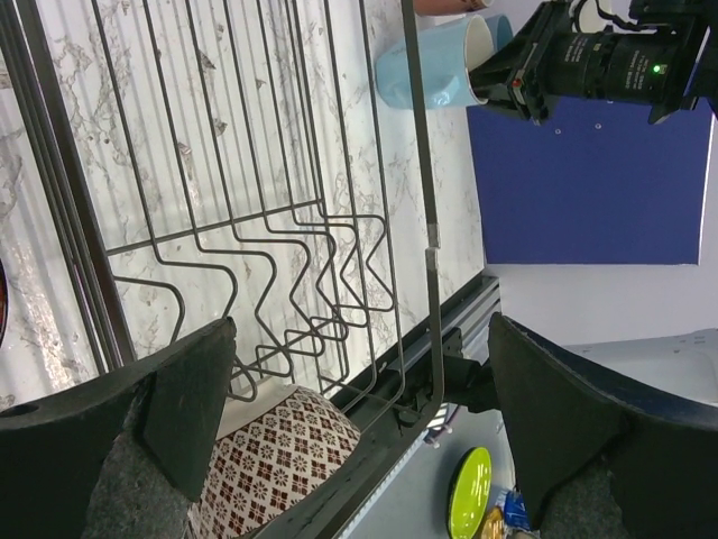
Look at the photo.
which nearer the surface at <534, 439> or the surface at <79, 317>	The surface at <534, 439>.
shallower of the surface at <654, 353> and the surface at <517, 229>	The surface at <654, 353>.
the surface at <555, 152> camera distance	65.8 centimeters.
true distance the surface at <517, 229> to the surface at <465, 272>	12.2 centimeters.
